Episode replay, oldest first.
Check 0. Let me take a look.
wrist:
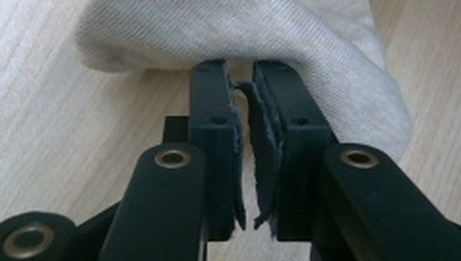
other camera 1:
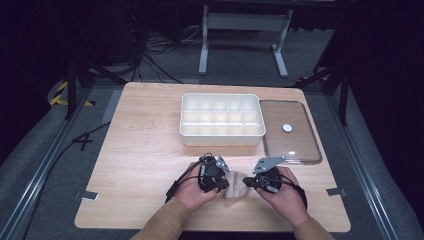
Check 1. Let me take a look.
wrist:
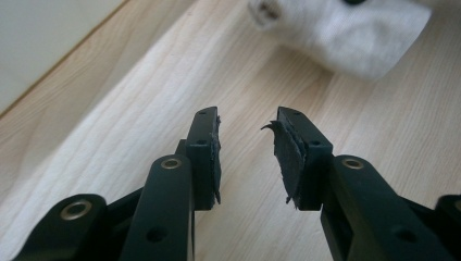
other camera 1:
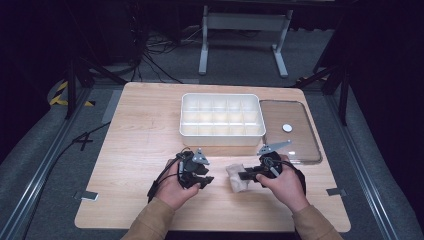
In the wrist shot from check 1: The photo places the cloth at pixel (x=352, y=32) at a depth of 13.1 cm.
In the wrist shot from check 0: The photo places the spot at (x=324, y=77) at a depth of 9.4 cm.
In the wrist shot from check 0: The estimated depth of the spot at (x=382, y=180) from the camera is 6.7 cm.
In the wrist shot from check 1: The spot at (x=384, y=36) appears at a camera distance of 13.1 cm.
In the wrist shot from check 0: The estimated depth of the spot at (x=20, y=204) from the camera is 12.1 cm.
